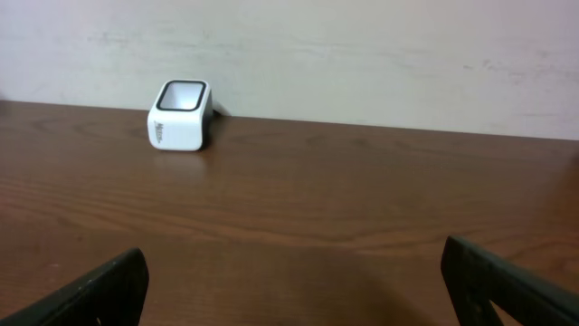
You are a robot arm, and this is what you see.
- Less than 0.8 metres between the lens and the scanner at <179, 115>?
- Yes
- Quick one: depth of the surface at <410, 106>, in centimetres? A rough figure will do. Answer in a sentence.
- The camera is separated from the surface at <410, 106> by 56 centimetres.
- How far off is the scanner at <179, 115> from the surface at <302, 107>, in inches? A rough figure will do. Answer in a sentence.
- The vector from the surface at <302, 107> to the scanner at <179, 115> has a length of 9 inches.
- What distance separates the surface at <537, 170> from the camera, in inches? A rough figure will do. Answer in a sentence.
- The surface at <537, 170> is at a depth of 19 inches.
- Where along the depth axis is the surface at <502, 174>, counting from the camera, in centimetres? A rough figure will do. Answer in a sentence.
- The estimated depth of the surface at <502, 174> from the camera is 46 centimetres.
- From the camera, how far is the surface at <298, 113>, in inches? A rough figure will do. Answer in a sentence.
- Along the camera's viewing axis, the surface at <298, 113> is 23 inches out.
